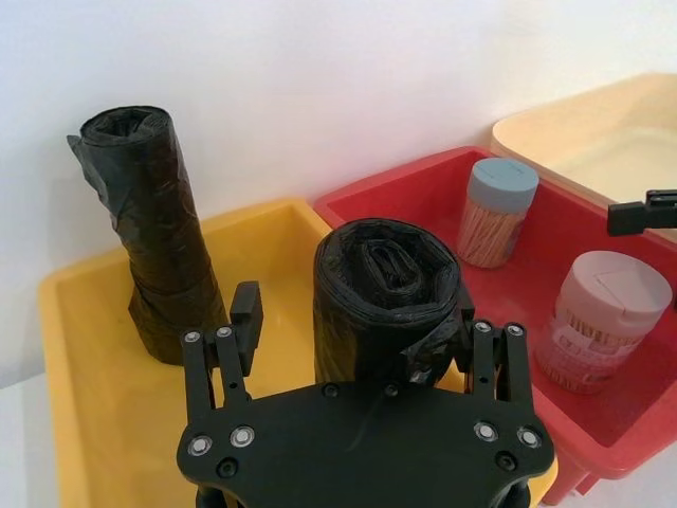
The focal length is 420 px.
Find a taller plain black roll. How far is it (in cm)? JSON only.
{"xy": [386, 312], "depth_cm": 12.1}
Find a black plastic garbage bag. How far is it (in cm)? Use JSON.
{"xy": [128, 152], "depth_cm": 19.5}
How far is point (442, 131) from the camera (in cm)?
38.6
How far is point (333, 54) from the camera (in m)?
0.278
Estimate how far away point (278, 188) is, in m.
0.320
